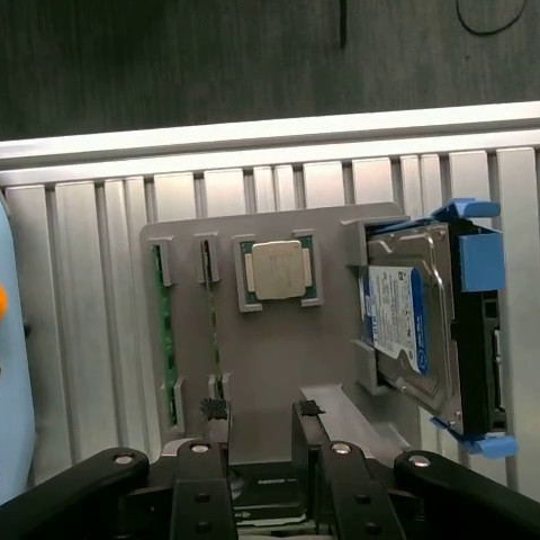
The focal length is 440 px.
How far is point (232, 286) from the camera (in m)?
0.349
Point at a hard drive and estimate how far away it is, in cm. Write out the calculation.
Location: (432, 276)
Edge pixels: (432, 220), (435, 417)
Apparent size = √((435 - 432)² + (417 - 220)²) = 197 px
Physical size ≈ 10.3 cm
Depth = focal length · physical size / apparent size = 440 · 10.3 / 197 = 23.0 cm
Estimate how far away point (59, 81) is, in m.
1.182
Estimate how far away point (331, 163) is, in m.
0.357
